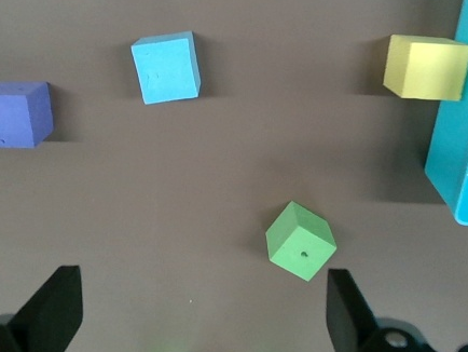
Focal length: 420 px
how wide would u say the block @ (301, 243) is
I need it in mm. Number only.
81
